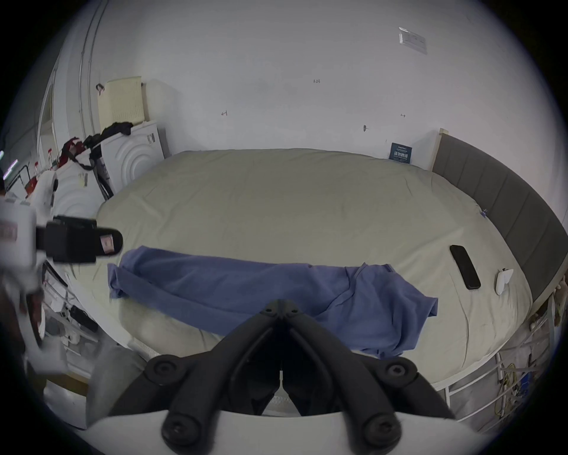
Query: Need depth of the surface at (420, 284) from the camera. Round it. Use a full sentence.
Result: The surface at (420, 284) sits 26 cm from the camera.
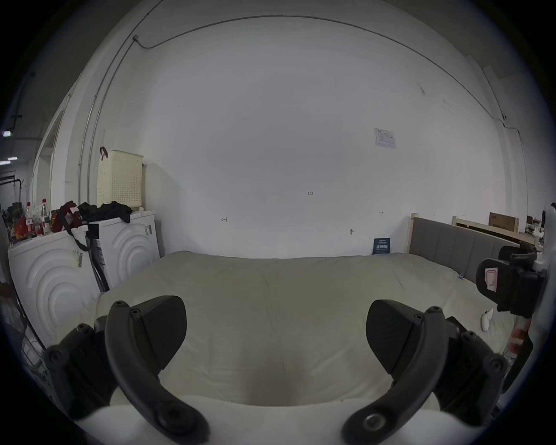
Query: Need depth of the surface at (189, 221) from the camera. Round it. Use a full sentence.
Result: The surface at (189, 221) sits 120 cm from the camera.
